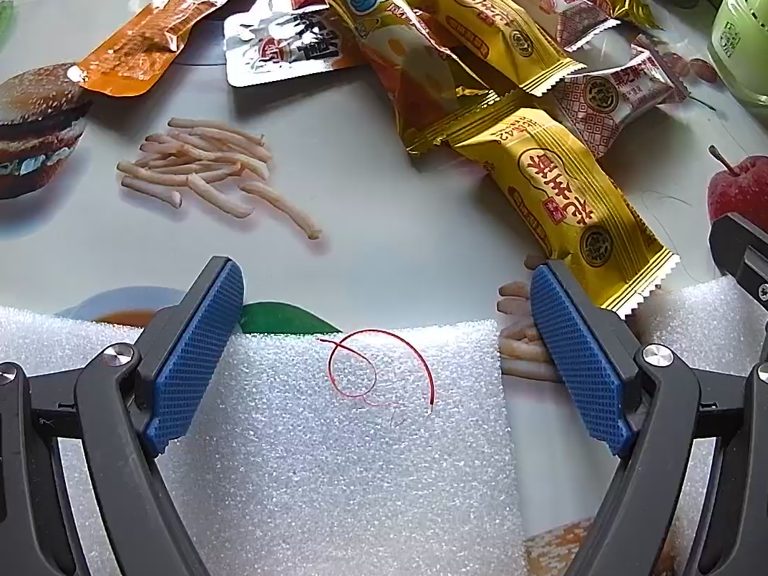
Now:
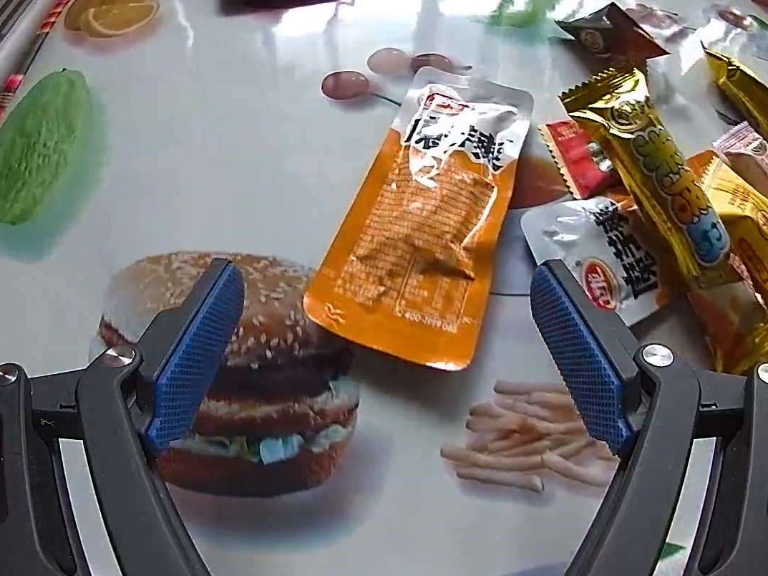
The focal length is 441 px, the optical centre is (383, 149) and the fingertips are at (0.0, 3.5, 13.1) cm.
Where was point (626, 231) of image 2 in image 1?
[317, 19]
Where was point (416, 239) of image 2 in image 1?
[147, 33]
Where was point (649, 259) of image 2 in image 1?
[331, 35]
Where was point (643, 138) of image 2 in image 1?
out of view
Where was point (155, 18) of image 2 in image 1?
out of view
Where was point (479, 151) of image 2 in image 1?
out of view
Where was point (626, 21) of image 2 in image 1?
out of view
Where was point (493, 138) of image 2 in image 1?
out of view
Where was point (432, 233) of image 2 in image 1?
[158, 29]
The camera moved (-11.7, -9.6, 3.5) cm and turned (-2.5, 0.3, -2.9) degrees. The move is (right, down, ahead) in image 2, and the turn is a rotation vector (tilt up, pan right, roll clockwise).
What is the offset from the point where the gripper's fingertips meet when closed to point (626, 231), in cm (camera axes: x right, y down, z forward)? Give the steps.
Same point in image 1: (317, 19)
Lens distortion: too large to triangulate
Estimated depth ≈ 14.5 cm
Right of the camera ≈ 9.1 cm
Down from the camera ≈ 3.0 cm
Offset = (right, down, depth) - fingertips = (9.1, 3.0, 14.5) - (0.0, 3.5, 13.1) = (9.1, -0.5, 1.4) cm
Is that point where the fingertips would close? no
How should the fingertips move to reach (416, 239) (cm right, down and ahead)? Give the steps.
Same point in image 1: (147, 33)
Lens distortion: too large to triangulate
Estimated depth ≈ 14.0 cm
Right of the camera = (x - centre x) * depth / focal length = (416 - 383) * 14.0 / 441 = 1.0 cm
Down from the camera = (y - centre y) * depth / focal length = (239 - 149) * 14.0 / 441 = 2.9 cm
Offset = (right, down, depth) - fingertips = (1.0, 2.9, 14.0) - (0.0, 3.5, 13.1) = (1.0, -0.6, 0.9) cm
Is that point where the fingertips would close? maybe
